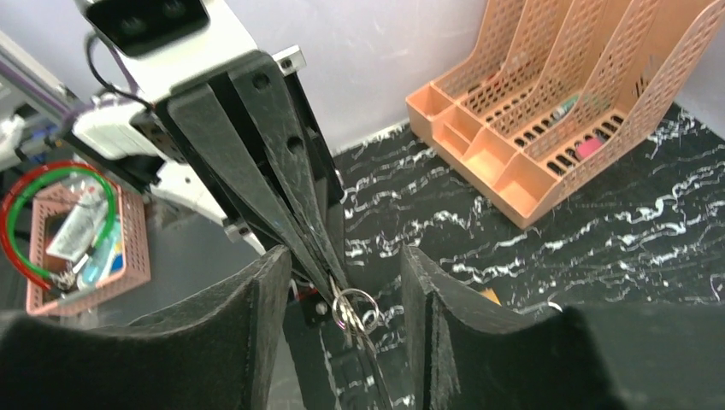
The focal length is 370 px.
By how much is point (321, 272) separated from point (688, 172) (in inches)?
28.90

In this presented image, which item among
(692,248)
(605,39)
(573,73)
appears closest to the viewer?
(692,248)

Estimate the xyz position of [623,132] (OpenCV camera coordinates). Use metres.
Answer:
(0.422, -0.123, 0.594)

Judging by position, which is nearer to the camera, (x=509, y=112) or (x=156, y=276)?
(x=509, y=112)

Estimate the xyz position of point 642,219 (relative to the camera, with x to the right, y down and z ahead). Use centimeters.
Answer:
(45.8, 1.8, 60.1)

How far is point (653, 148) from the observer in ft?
2.170

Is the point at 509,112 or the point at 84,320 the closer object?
the point at 509,112

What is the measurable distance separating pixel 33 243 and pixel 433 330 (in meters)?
0.981

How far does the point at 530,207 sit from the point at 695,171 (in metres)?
0.280

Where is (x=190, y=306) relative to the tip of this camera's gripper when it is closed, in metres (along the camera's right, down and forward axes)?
(-0.032, 0.005, -0.065)

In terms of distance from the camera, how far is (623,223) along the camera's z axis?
1.984ft

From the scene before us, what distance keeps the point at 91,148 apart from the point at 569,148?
0.762 m

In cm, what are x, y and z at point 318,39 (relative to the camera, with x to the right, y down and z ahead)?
(-8.1, -30.5, 66.6)

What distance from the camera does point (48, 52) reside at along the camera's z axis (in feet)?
1.806

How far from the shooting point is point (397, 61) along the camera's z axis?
75.6cm

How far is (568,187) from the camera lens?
0.624 m

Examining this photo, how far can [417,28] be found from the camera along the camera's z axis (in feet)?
2.331

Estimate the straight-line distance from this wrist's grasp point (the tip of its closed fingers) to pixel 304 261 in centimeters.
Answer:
3.2

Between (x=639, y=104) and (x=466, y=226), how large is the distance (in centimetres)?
31.8

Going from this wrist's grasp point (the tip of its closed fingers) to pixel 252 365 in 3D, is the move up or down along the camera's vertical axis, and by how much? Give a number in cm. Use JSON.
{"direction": "down", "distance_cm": 2.2}

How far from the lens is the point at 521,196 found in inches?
26.12

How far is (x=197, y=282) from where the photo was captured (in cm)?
74.2

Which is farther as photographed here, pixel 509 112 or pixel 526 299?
pixel 509 112

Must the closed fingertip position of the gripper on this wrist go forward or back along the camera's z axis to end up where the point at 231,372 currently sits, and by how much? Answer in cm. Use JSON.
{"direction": "back", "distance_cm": 7.2}

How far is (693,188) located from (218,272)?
0.865 meters

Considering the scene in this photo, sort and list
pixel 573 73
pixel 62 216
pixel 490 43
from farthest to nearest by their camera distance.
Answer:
pixel 62 216
pixel 490 43
pixel 573 73

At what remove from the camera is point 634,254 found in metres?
0.577
